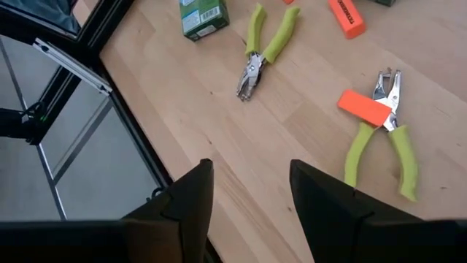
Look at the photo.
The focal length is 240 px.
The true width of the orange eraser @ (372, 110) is 2.1 centimeters.
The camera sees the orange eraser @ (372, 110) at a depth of 24.2 centimeters.
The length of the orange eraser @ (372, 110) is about 5.1 centimeters.
